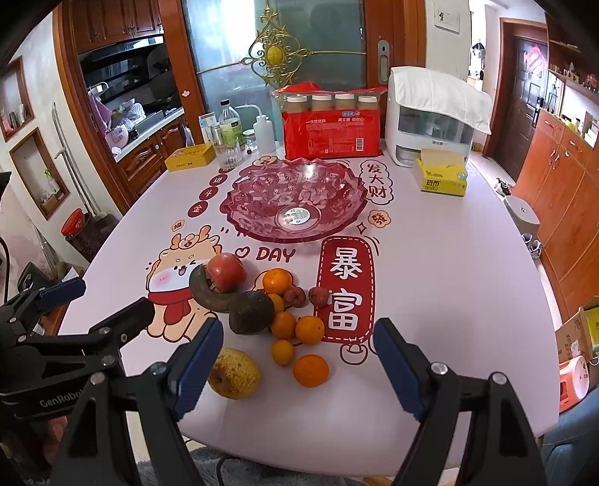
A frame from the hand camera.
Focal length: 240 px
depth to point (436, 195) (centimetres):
52.0
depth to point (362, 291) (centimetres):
36.1
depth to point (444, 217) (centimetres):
46.4
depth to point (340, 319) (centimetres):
33.3
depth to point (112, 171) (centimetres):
103.6
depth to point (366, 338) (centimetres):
30.8
